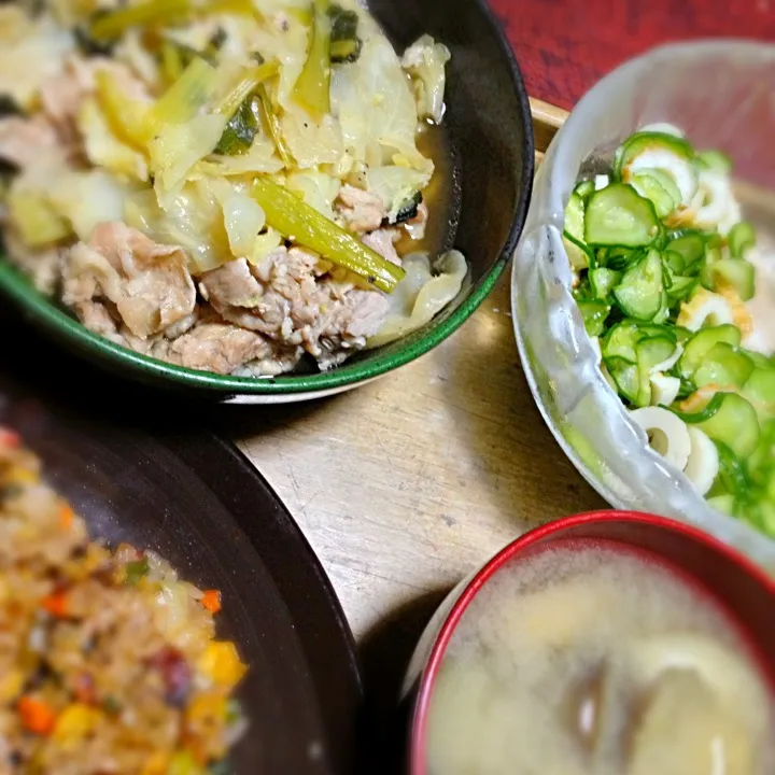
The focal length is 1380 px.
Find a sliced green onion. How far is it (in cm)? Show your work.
Position in the image: (323, 235)
Endpoints: (252, 187), (396, 284)
Apparent size = sqrt((396 - 252)^2 + (284 - 187)^2) = 174 px
Actual size: about 5.0 cm
Depth = focal length * actual size / apparent size = 1380 * 5.0 / 174 = 39.7 cm
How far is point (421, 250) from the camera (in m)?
0.443
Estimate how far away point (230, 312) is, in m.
0.400
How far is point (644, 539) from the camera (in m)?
0.390
